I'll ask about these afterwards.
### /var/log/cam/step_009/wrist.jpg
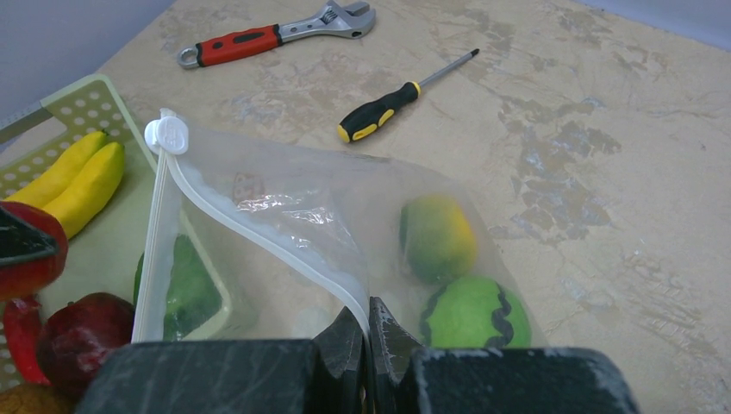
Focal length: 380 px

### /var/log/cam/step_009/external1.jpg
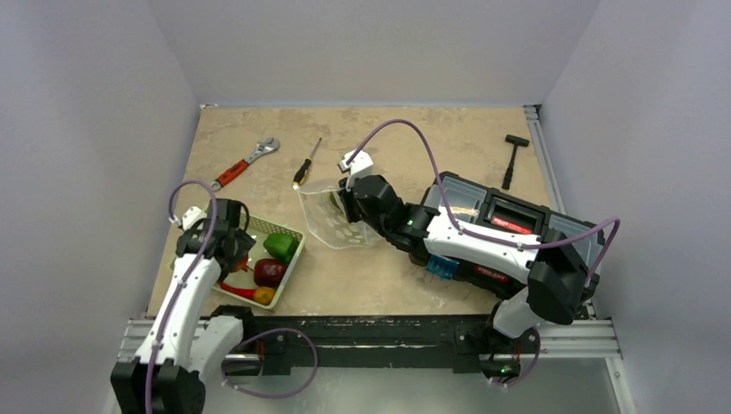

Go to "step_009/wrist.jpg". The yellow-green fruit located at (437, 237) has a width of 7.0 cm.
